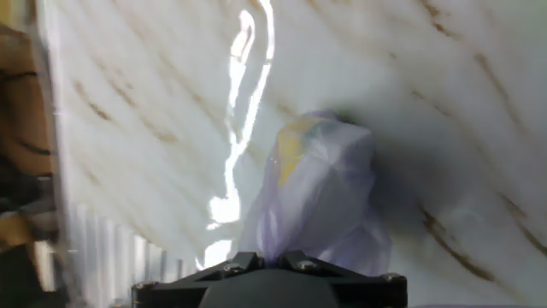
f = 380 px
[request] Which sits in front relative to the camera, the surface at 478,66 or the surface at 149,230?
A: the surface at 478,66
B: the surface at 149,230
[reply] A: the surface at 478,66
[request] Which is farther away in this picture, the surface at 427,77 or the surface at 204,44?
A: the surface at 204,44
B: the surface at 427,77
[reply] A: the surface at 204,44
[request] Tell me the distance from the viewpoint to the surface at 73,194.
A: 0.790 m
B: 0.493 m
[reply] A: 0.790 m
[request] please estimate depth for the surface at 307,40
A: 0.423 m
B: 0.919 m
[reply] A: 0.423 m
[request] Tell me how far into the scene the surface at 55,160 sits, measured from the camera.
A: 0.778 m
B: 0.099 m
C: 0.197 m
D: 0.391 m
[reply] A: 0.778 m
